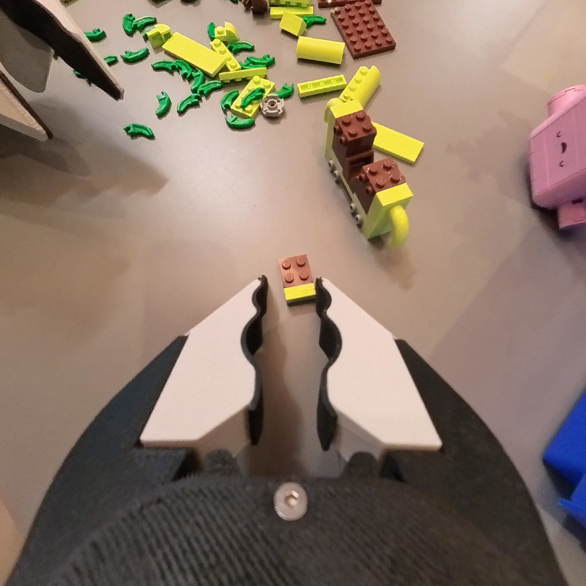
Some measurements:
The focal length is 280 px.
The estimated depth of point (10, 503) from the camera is 124 millimeters.
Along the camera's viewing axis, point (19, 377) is 142 millimeters out.
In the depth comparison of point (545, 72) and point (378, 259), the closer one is point (378, 259).
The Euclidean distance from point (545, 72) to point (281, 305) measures 246 millimeters.
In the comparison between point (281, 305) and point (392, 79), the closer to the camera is point (281, 305).
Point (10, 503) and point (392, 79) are 323 millimeters apart.
